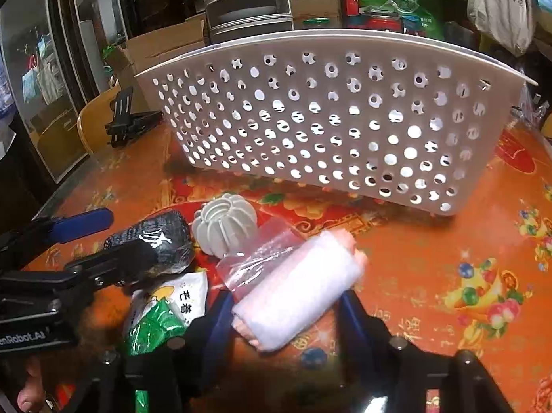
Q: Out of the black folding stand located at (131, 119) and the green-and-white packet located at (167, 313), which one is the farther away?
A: the black folding stand
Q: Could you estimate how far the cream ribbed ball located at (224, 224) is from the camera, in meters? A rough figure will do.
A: 0.14 m
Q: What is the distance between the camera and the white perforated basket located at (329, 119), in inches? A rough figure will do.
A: 5 in
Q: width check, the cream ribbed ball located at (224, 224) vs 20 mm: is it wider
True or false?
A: true
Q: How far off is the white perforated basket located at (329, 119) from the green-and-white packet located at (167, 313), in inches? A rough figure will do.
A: 6 in
